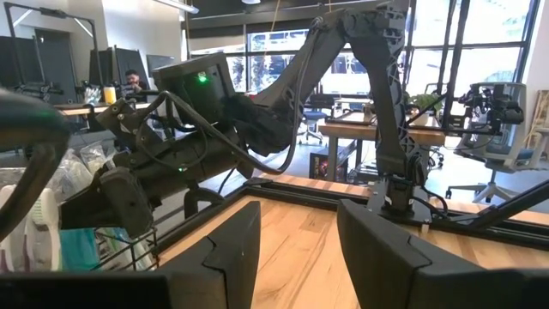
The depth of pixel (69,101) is 308 cm.
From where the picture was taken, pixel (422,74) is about 360 cm away.
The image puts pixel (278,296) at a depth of 38 cm.
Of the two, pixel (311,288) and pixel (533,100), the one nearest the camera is pixel (311,288).
